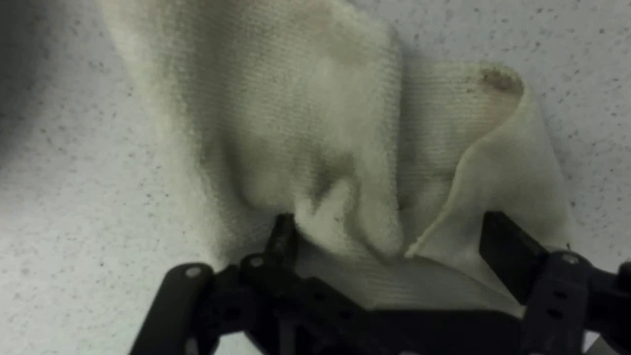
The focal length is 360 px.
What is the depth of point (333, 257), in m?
0.146
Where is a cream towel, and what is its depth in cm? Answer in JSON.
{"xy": [315, 88], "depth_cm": 13.0}
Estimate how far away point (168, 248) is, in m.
0.170
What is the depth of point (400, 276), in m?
0.153
